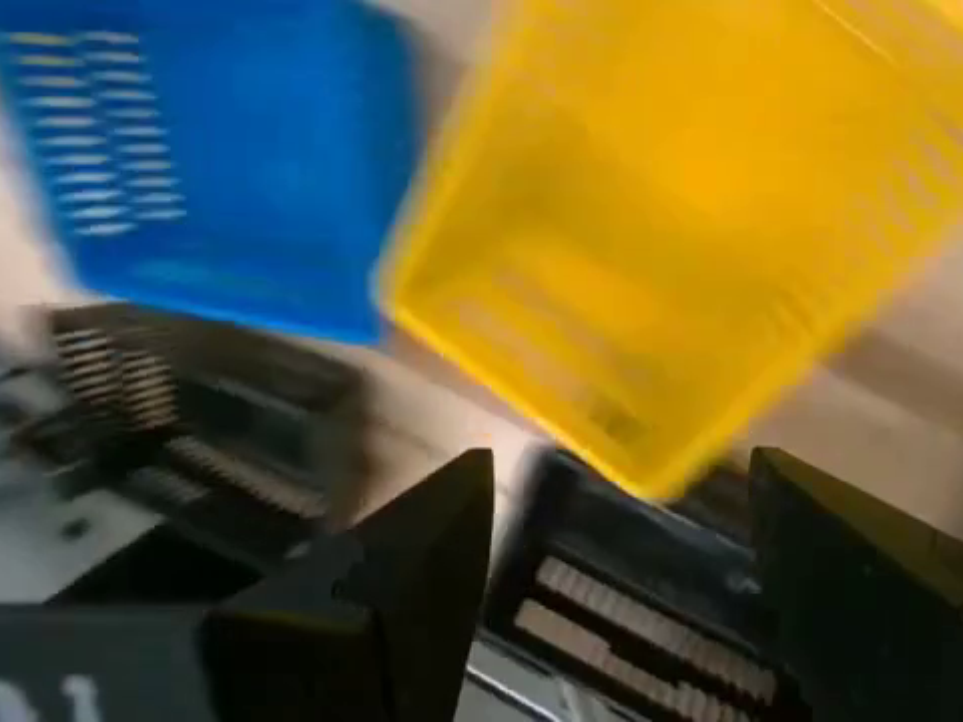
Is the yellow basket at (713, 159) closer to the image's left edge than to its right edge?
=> No.
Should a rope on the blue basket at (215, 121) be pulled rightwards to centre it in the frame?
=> Yes.
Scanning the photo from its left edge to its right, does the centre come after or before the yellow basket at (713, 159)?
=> Before.
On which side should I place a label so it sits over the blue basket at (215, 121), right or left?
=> Left.
